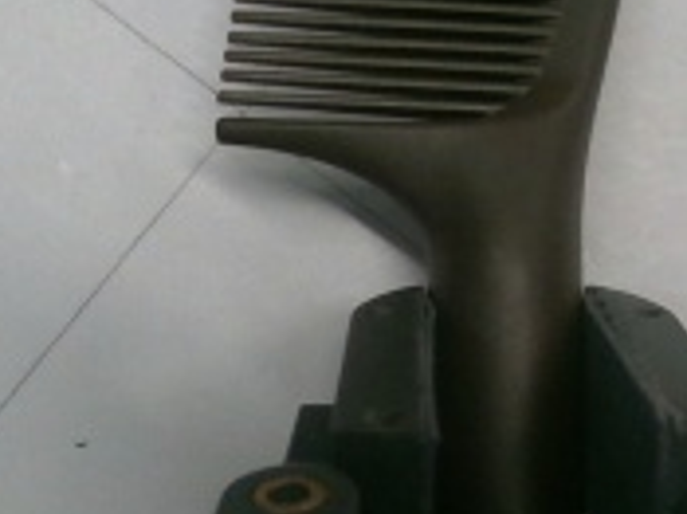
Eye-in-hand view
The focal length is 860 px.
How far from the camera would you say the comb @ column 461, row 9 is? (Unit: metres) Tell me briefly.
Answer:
The camera is separated from the comb @ column 461, row 9 by 0.093 metres.
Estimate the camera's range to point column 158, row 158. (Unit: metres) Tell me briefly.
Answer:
In this image, the depth of point column 158, row 158 is roughly 0.123 metres.
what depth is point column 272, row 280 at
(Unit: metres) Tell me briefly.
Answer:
From the lens, point column 272, row 280 is about 0.118 metres away.
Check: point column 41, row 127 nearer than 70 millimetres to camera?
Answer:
no
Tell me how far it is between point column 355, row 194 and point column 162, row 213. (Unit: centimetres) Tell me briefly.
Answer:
The straight-line distance between point column 355, row 194 and point column 162, row 213 is 2.7 centimetres.
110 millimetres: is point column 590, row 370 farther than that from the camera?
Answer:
no
